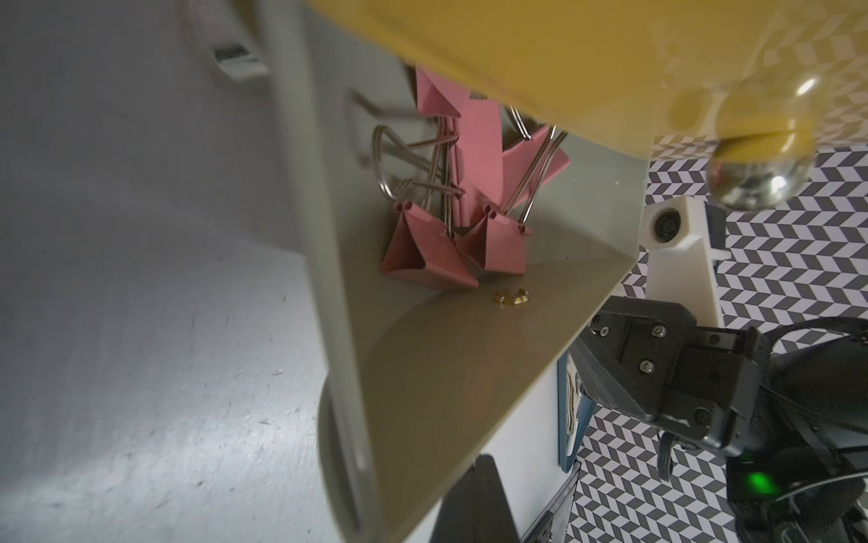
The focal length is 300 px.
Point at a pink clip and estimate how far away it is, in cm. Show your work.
Position in the image: (423, 259)
Edge pixels: (426, 285), (442, 221)
Size in pixels = √((442 - 426)² + (285 - 221)²) = 66 px
Real size ≈ 2.9 cm
Distance = focal length × real size / size in pixels = 300 × 2.9 / 66 = 13.2 cm
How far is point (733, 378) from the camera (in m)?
0.158
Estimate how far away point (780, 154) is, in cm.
7.3
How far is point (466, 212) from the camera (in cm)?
14.7
